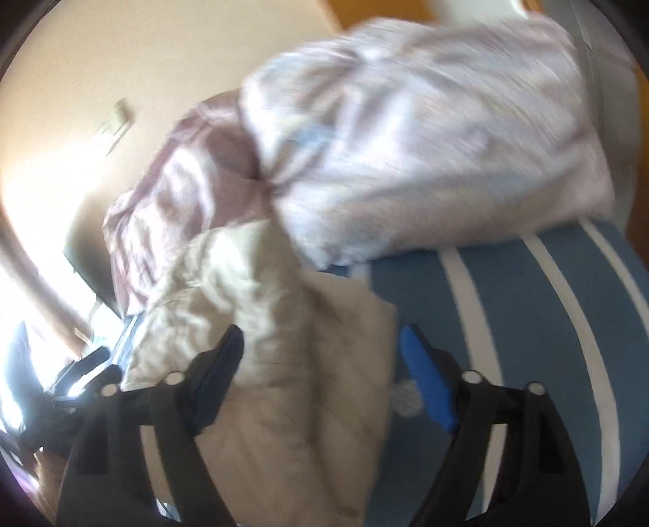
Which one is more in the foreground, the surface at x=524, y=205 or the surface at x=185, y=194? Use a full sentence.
In the comparison between the surface at x=524, y=205 and the surface at x=185, y=194, the closer to the camera is the surface at x=524, y=205.
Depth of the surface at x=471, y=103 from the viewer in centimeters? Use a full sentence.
From the lens, the surface at x=471, y=103 is about 20.9 cm away.
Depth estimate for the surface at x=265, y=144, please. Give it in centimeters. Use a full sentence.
In camera coordinates, the surface at x=265, y=144 has a depth of 33.4 cm.
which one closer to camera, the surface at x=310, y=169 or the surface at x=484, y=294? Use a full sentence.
Looking at the surface at x=310, y=169 and the surface at x=484, y=294, what sits nearer the lens is the surface at x=484, y=294.
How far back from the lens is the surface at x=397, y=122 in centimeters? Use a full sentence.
The range from the camera to the surface at x=397, y=122 is 25.2 cm.
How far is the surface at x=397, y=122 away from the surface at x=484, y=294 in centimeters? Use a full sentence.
The vector from the surface at x=397, y=122 to the surface at x=484, y=294 has a length of 22.8 cm.
